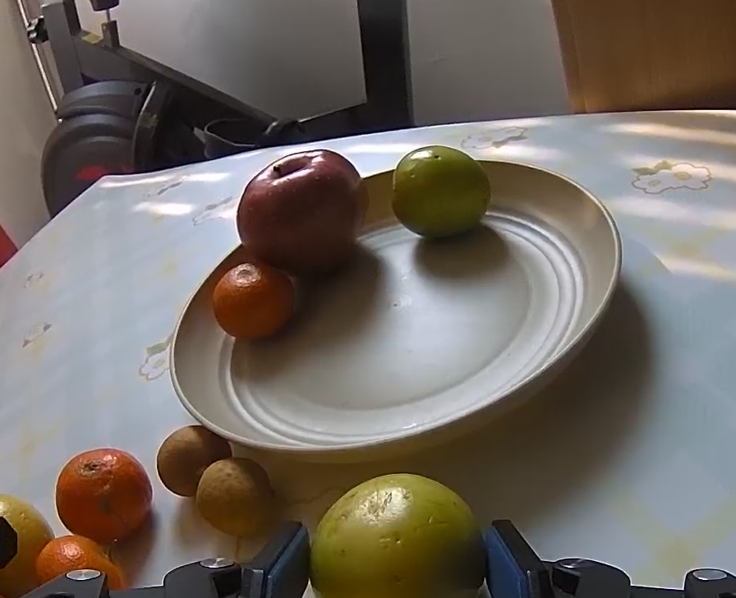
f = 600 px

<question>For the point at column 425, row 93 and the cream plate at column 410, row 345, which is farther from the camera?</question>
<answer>The point at column 425, row 93.</answer>
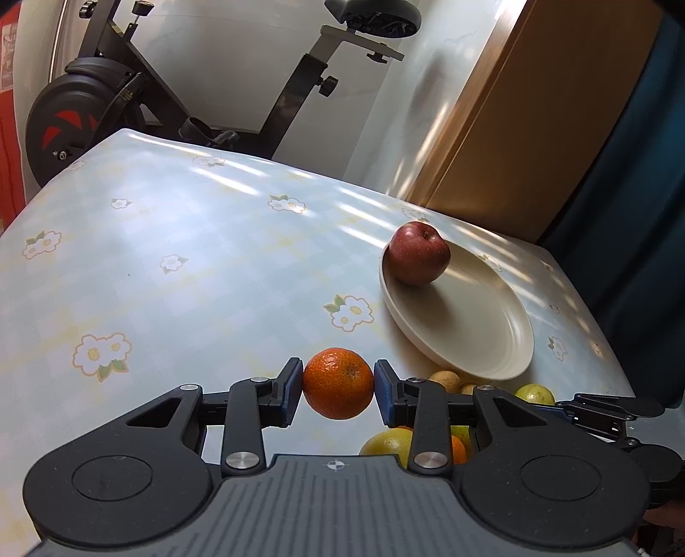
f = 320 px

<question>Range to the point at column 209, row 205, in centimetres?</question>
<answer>About 32 cm.</answer>
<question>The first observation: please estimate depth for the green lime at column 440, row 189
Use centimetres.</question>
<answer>About 29 cm.</answer>
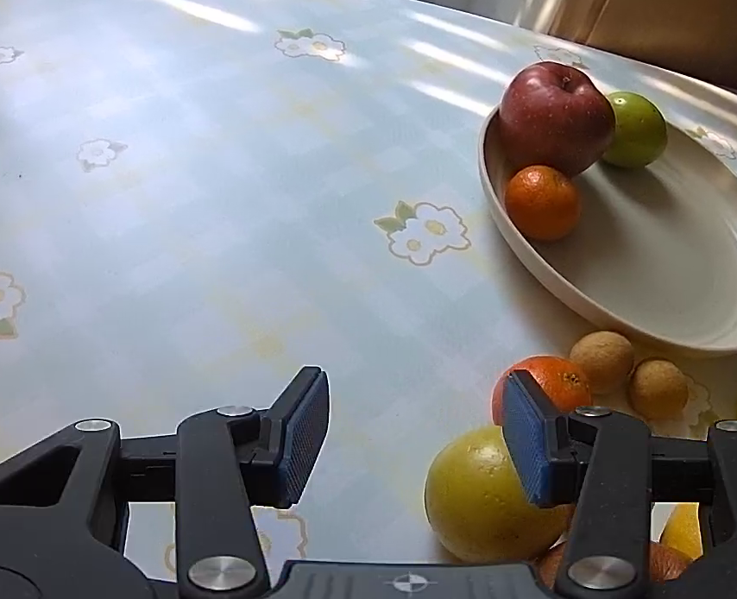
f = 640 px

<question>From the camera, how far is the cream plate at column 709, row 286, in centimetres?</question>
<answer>About 32 cm.</answer>
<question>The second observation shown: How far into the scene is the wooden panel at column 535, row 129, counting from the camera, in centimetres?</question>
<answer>About 43 cm.</answer>
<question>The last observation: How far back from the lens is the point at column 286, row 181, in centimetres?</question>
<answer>About 30 cm.</answer>
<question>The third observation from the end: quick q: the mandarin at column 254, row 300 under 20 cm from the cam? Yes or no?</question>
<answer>No.</answer>
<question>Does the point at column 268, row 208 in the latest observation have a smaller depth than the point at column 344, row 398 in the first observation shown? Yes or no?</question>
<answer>No.</answer>
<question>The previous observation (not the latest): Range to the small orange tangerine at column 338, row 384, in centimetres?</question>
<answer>About 13 cm.</answer>
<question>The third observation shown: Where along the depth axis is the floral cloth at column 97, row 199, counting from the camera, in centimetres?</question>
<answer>About 27 cm.</answer>
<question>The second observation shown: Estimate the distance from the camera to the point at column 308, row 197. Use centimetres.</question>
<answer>About 40 cm.</answer>
